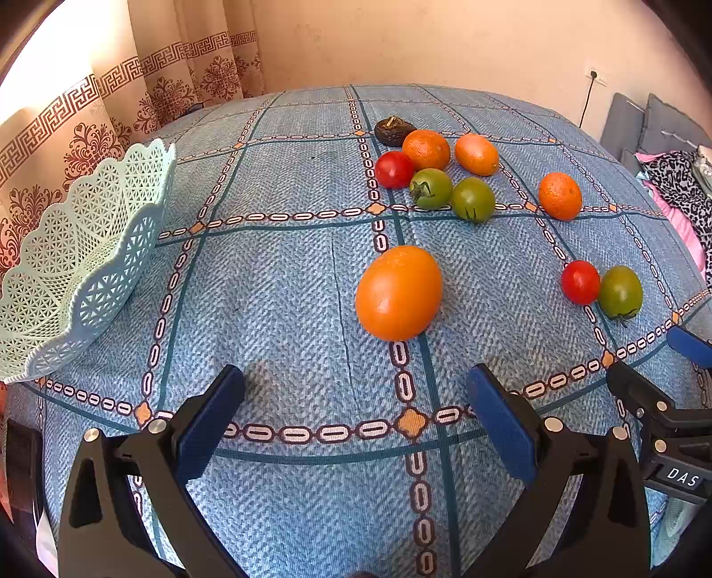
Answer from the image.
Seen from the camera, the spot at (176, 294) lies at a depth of 5.4 inches.
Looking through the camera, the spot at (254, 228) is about 6.5 inches away.
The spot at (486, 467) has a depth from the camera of 3.3 inches.
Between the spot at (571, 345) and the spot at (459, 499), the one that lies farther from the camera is the spot at (571, 345).
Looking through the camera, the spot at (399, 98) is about 13.0 inches away.
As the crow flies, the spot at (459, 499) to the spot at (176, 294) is 6.9 inches.
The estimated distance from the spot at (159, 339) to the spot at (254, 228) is 3.5 inches.
